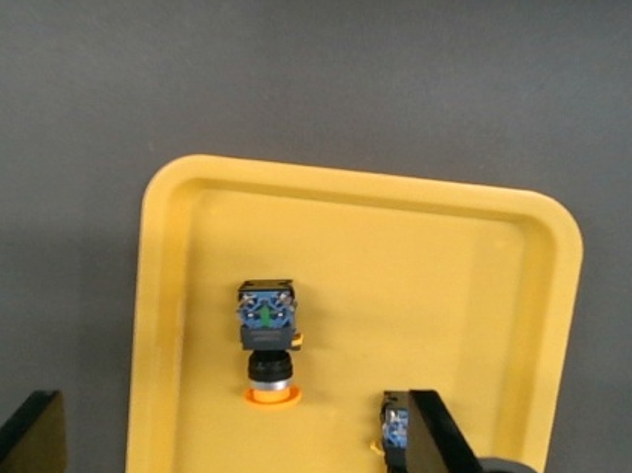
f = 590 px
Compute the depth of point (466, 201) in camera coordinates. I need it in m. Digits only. 0.357
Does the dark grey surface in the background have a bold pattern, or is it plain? Plain, no bold pattern
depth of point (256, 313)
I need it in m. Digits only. 0.368
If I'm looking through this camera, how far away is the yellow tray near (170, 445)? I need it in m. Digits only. 0.416
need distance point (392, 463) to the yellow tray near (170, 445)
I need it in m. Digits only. 0.155
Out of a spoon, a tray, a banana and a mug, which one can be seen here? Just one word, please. Tray
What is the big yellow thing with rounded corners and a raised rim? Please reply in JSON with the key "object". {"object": "tray"}
